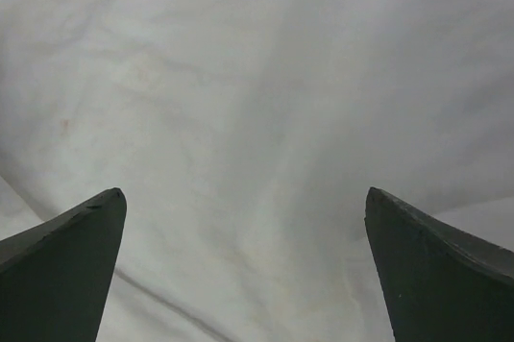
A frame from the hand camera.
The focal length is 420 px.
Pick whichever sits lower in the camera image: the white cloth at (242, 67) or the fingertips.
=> the fingertips
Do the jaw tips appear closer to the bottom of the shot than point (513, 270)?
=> no
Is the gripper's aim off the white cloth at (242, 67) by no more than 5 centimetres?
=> yes
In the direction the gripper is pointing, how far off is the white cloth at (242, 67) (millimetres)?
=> 100
